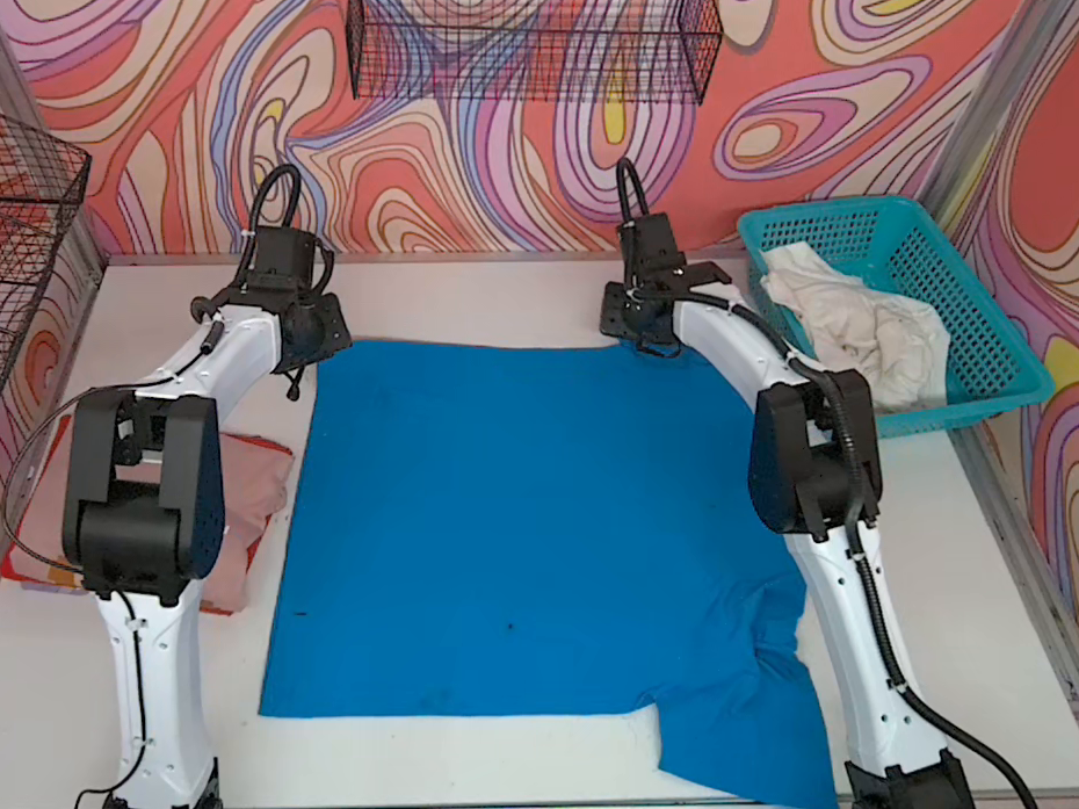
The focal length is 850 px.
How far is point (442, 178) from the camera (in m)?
1.187
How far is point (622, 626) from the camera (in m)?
0.890
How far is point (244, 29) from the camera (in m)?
1.019
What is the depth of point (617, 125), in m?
1.126
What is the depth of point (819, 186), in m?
1.206
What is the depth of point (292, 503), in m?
0.983
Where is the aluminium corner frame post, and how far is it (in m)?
(19, 78), 1.030 m
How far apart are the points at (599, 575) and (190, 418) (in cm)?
51.9
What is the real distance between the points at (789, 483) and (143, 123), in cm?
89.3
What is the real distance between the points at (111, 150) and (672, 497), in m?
0.848
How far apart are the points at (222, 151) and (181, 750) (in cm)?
77.0
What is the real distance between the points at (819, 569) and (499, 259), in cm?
71.1
